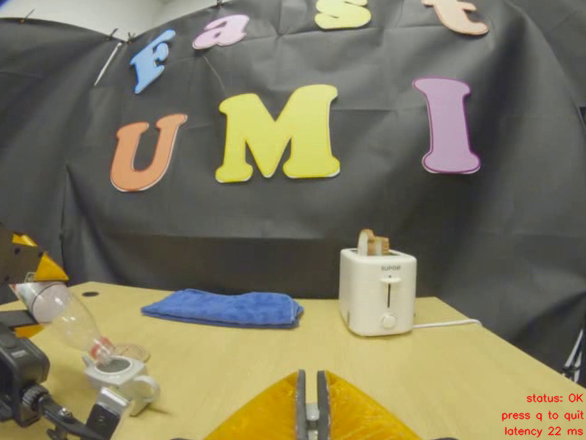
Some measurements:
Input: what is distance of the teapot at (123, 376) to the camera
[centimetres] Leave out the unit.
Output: 21.2
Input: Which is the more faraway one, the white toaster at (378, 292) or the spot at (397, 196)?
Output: spot at (397, 196)
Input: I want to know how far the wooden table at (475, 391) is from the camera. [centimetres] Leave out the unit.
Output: 24.2
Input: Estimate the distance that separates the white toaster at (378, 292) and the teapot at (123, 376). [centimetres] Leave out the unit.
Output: 41.3
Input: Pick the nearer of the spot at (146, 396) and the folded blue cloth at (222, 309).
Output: spot at (146, 396)
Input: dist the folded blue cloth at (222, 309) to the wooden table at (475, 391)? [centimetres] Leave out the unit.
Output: 51.1
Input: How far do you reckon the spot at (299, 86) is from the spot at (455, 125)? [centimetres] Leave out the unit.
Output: 45.3
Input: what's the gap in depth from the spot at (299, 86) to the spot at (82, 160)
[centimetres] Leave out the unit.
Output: 15.5
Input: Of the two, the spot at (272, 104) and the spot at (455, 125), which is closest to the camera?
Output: spot at (455, 125)
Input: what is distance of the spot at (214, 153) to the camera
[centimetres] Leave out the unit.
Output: 83.2
